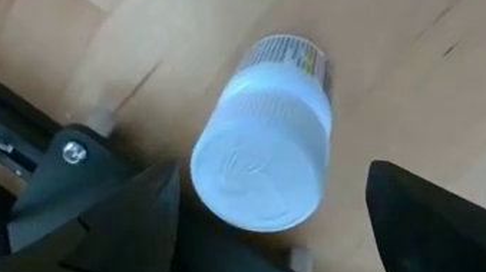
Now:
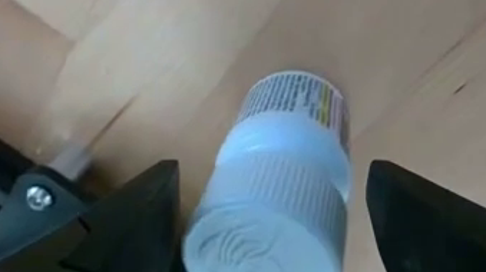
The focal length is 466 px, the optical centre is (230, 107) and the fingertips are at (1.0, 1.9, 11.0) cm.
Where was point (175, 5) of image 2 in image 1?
out of view
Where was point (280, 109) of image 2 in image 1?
[271, 61]
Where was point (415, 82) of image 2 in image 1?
[405, 47]
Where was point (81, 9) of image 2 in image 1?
out of view
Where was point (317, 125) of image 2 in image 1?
[303, 73]
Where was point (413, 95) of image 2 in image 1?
[404, 59]
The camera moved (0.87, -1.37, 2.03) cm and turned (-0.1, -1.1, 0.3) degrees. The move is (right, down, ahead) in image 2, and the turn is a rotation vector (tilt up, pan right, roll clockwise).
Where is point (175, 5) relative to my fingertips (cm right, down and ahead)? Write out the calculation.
Match in image 1: out of view, so can't triangulate
Depth by eye ≈ 14.5 cm
Right of the camera = (x - centre x) × depth / focal length = (175 - 230) × 14.5 / 466 = -1.7 cm
Down from the camera = (y - centre y) × depth / focal length = (5 - 107) × 14.5 / 466 = -3.2 cm
From the fingertips = (right, down, depth) - fingertips = (-1.7, -3.2, 14.5) - (1.0, 1.9, 11.0) = (-2.7, -5.1, 3.5) cm
Between the fingers? no
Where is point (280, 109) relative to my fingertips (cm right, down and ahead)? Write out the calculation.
Match in image 1: (271, 61)
Lens distortion: small
Without the rotation = (271, 61) rotated by (0.1, 1.1, -0.3) degrees = (280, 60)
Parallax in y = 60 - 109 = -49 px
Pixels from centre = 60 - 107 = -47 px
Depth = (focal length × move down - pixels from centre × move ahead) / parallax = (466 × (-1.37) - (-47) × 2.03) / (-49) = (-638.42 - (-95.41)) / (-49) = -543.01 / (-49) = 11.1 cm
Right of the camera = (x - centre x) × depth / focal length = (280 - 230) × 11.1 / 466 = 1.2 cm
Down from the camera = (y - centre y) × depth / focal length = (109 - 107) × 11.1 / 466 = 0.0 cm
From the fingertips = (right, down, depth) - fingertips = (1.2, 0.0, 11.1) - (1.0, 1.9, 11.0) = (0.2, -1.9, 0.1) cm
Between the fingers? maybe
